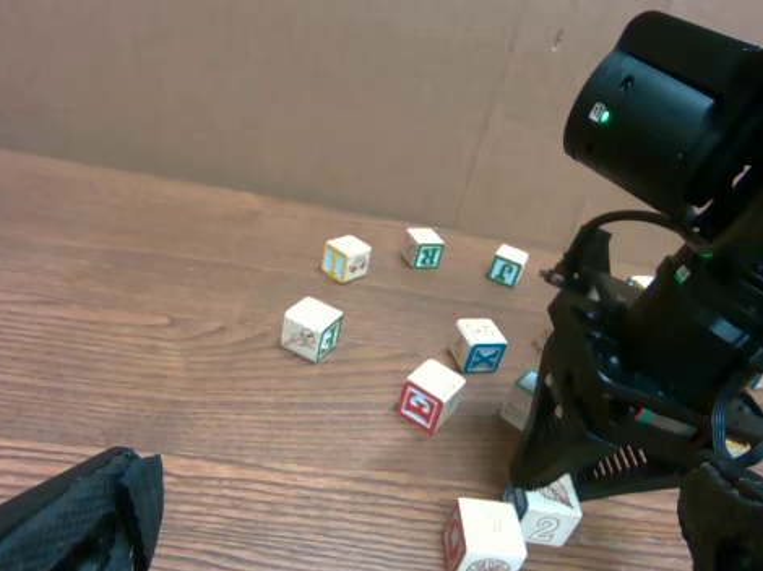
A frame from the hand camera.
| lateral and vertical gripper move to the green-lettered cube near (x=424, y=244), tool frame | Right: 21 mm and down: 110 mm. |
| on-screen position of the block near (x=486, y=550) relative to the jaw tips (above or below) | Below. |
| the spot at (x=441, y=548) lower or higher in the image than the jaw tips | Lower. |
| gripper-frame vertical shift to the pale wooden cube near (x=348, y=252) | Down: 97 mm. |
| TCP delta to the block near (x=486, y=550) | Right: 39 mm, down: 141 mm and forward: 94 mm. |
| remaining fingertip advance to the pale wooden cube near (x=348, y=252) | 357 mm. |
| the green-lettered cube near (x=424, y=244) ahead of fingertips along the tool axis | 410 mm. |
